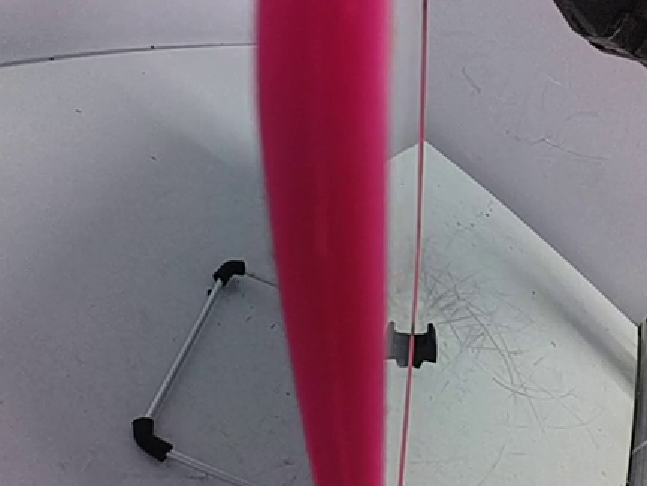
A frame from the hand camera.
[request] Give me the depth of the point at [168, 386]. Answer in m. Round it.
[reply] roughly 0.28 meters
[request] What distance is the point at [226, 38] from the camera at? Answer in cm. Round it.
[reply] roughly 71 centimeters
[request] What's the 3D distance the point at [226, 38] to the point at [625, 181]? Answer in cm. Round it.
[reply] roughly 62 centimeters
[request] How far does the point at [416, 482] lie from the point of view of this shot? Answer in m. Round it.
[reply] roughly 0.30 meters
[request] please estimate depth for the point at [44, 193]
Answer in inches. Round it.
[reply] roughly 13 inches
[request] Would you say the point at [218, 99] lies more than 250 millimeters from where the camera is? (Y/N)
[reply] Y
